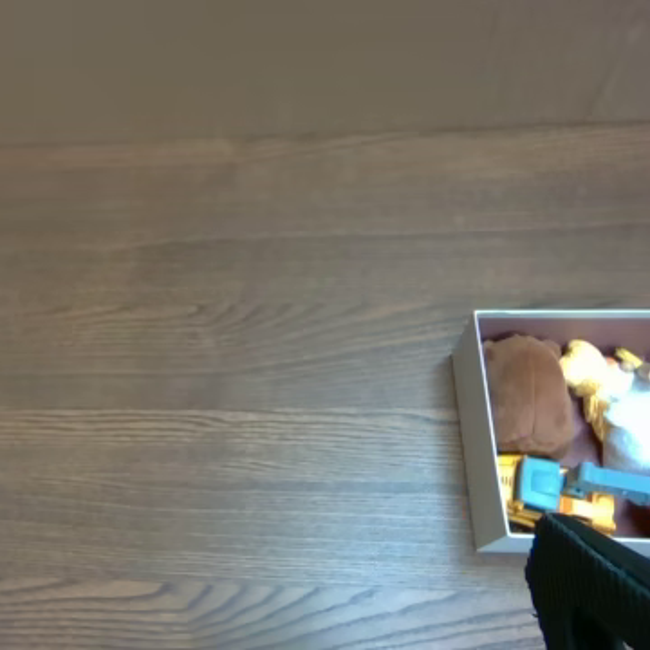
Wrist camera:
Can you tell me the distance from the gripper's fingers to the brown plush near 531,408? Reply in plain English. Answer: Measured at the fingertips, my distance to the brown plush near 531,408 is 45.0cm.
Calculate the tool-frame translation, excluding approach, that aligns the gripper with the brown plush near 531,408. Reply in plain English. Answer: To line the gripper up with the brown plush near 531,408 in its own frame, it should move 23.1cm to the right and 19.9cm down.
